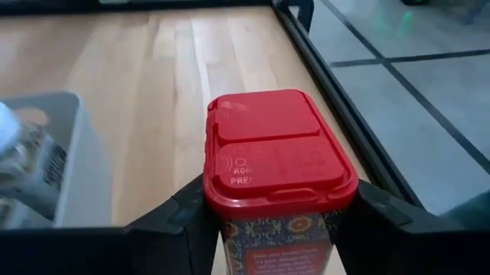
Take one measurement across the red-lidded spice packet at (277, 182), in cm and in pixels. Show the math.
Actual size: about 4.5 cm
Edges: (203, 182), (357, 182)
Apparent size = 357 - 203 = 154 px
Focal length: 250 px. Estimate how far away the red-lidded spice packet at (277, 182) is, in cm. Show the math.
Distance from the camera = focal length * actual size / apparent size = 250 * 4.5 / 154 = 7.3 cm
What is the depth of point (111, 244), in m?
0.04
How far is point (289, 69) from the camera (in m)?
0.38
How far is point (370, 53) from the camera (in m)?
2.21
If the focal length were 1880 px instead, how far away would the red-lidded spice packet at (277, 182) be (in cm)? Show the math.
Distance from the camera = focal length * actual size / apparent size = 1880 * 4.5 / 154 = 54.9 cm
